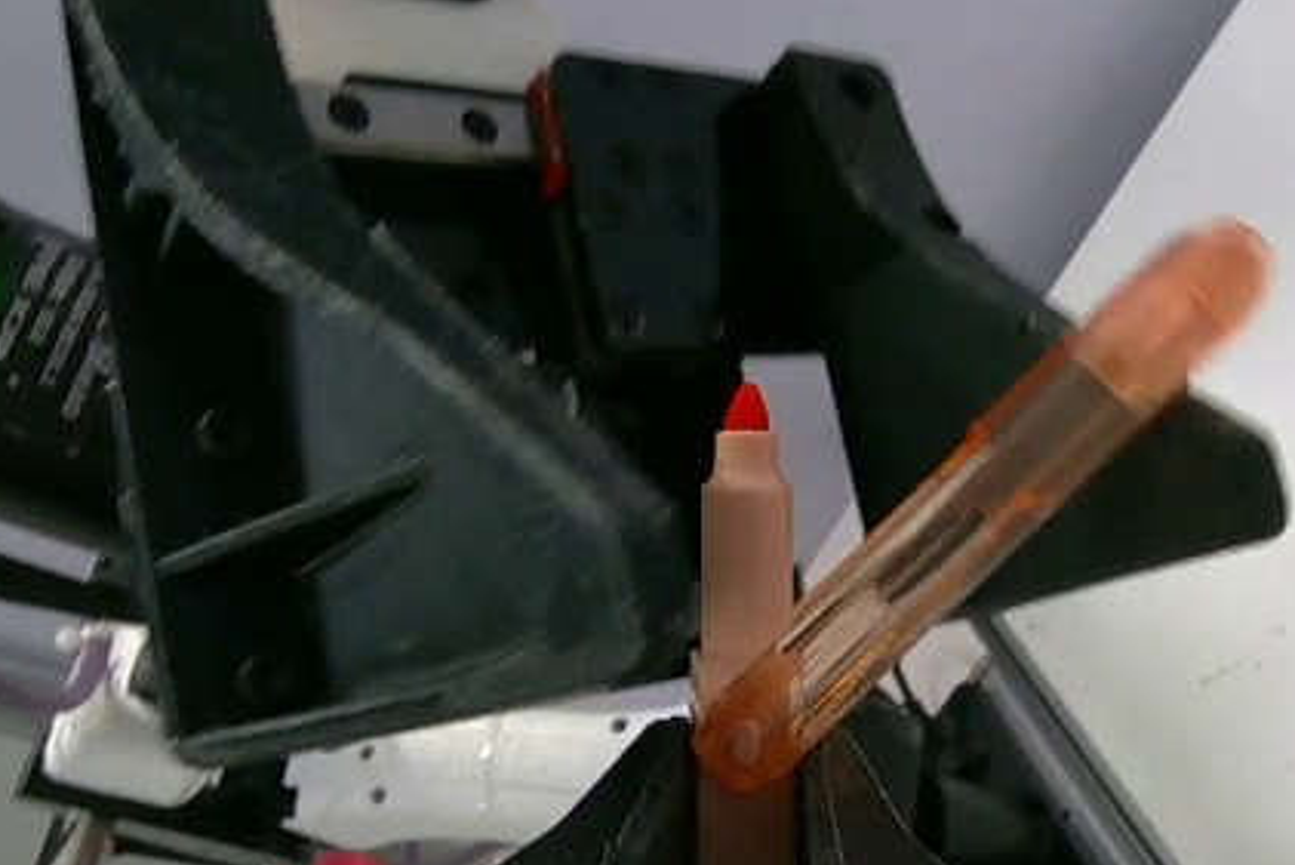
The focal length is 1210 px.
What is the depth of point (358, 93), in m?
0.175
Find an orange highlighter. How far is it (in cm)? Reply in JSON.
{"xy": [752, 715], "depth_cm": 12.9}
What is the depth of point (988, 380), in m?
0.171
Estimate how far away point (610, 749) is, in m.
0.471
